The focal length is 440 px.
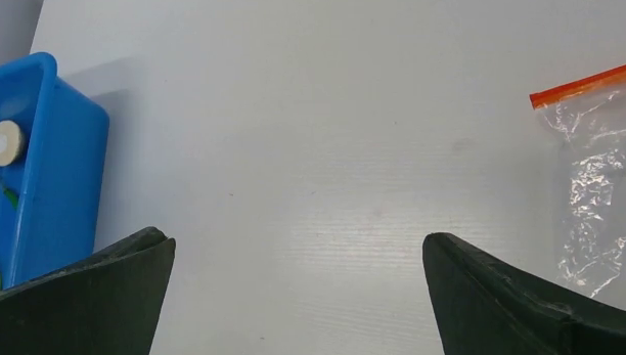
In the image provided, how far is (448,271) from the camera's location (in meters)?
0.123

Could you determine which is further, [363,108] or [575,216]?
[363,108]

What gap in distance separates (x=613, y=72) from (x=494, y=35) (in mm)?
112

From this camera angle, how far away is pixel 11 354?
2.64 inches

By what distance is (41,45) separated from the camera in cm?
79.5

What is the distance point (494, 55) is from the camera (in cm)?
44.5

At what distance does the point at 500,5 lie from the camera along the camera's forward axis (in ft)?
1.492

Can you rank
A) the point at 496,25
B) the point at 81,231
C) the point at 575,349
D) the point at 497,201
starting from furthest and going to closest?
1. the point at 81,231
2. the point at 496,25
3. the point at 497,201
4. the point at 575,349

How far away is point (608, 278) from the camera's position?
35.8 centimetres

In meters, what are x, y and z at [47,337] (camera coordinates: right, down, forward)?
(-0.047, 0.029, 0.077)

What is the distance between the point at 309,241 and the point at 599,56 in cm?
32.8

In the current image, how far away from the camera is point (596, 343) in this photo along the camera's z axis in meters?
0.062

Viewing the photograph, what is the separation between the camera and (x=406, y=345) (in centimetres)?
40.8

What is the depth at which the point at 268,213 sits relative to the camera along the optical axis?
0.505 m

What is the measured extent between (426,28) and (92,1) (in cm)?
60.0

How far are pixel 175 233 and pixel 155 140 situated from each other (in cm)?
14.2

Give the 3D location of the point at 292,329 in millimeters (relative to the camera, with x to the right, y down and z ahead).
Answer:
(-22, 158, 457)

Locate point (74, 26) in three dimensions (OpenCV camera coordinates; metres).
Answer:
(-0.422, -0.268, 0.766)

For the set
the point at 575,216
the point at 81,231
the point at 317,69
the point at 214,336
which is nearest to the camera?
the point at 575,216

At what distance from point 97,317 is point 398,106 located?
1.362ft

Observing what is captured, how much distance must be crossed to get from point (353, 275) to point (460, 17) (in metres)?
0.293

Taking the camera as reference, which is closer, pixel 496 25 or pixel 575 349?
pixel 575 349

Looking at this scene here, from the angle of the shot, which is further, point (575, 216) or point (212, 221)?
point (212, 221)
